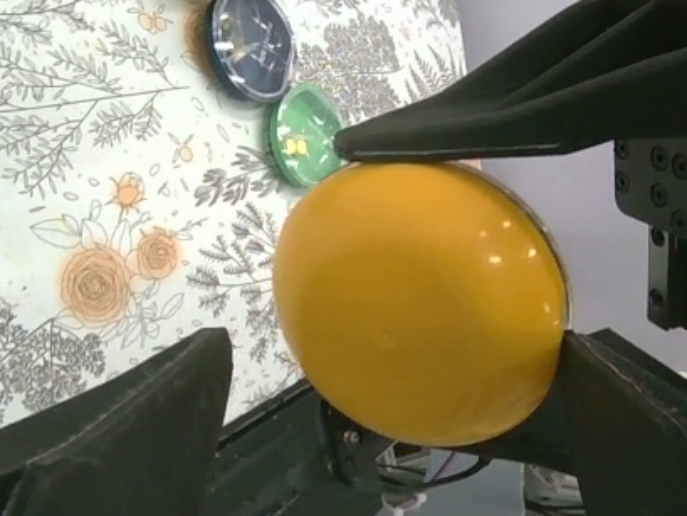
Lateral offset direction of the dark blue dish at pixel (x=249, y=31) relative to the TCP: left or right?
left
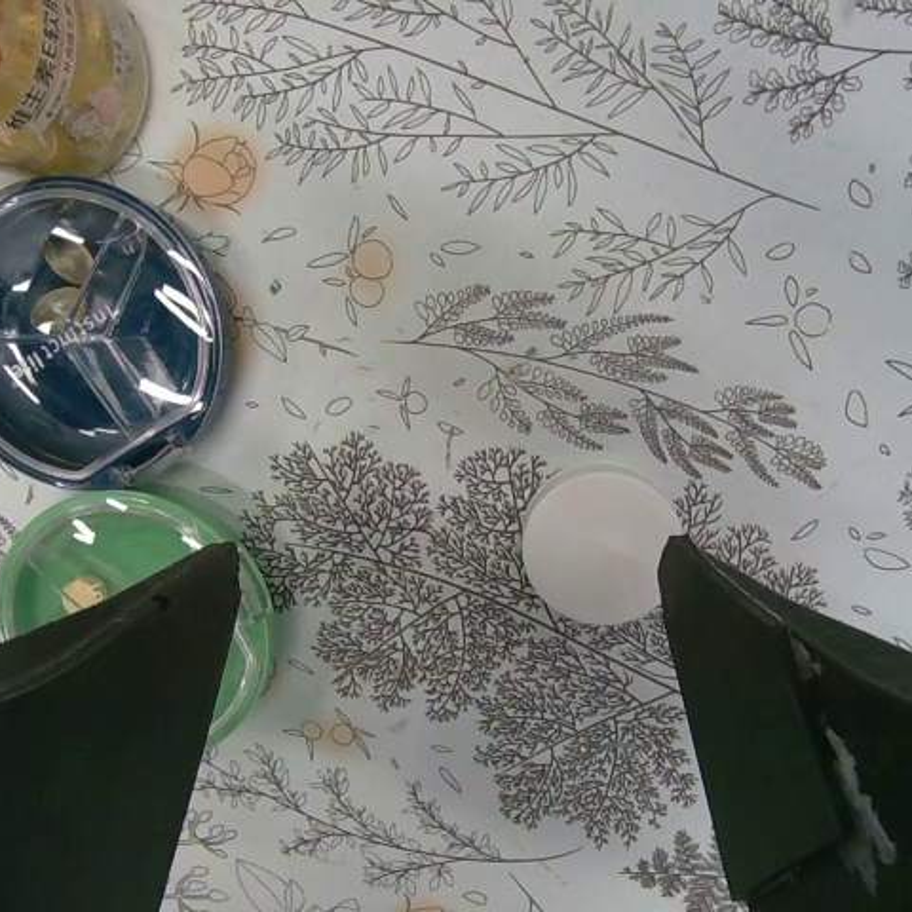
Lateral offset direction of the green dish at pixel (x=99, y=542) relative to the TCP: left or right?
left
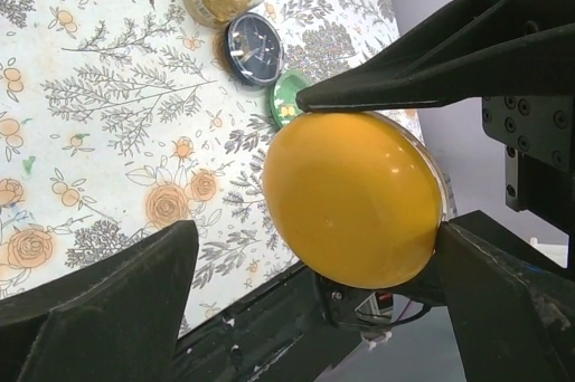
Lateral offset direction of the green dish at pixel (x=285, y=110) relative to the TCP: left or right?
left
